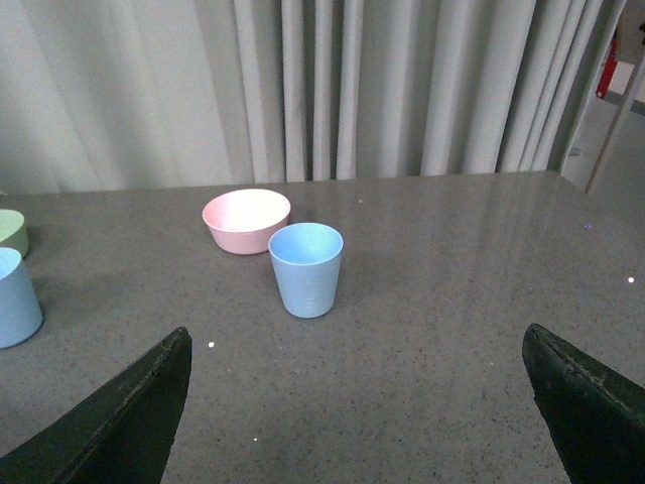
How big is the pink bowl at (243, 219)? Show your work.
Actual size: about 11.4 cm
Edges: (204, 221), (286, 221)
Size in pixels = 286 - 204 = 82 px
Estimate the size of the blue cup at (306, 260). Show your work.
Actual size: about 10.2 cm
Edges: (306, 223), (306, 317)
Size in pixels = 317 - 223 = 94 px
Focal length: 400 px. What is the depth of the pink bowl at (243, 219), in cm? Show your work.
Distance from the camera = focal length * actual size / size in pixels = 400 * 11.4 / 82 = 55.6 cm
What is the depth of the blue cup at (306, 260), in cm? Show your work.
Distance from the camera = focal length * actual size / size in pixels = 400 * 10.2 / 94 = 43.4 cm
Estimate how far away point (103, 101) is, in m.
0.64
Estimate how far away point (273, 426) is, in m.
0.33
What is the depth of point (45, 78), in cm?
60.8
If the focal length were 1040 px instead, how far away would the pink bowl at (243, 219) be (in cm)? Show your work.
Distance from the camera = focal length * actual size / size in pixels = 1040 * 11.4 / 82 = 144.6 cm
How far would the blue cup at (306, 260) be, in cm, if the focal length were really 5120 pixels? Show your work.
Distance from the camera = focal length * actual size / size in pixels = 5120 * 10.2 / 94 = 555.6 cm
